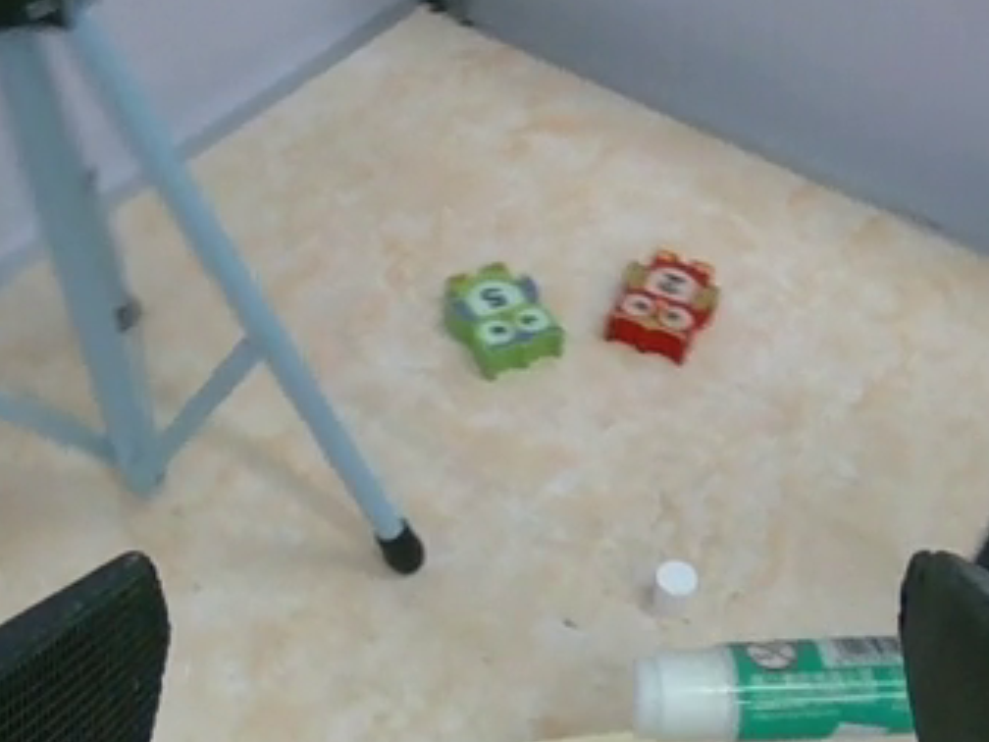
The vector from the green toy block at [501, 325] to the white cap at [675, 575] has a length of 188 mm.
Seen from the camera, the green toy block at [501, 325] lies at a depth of 716 mm.
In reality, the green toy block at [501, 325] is 53 mm wide.
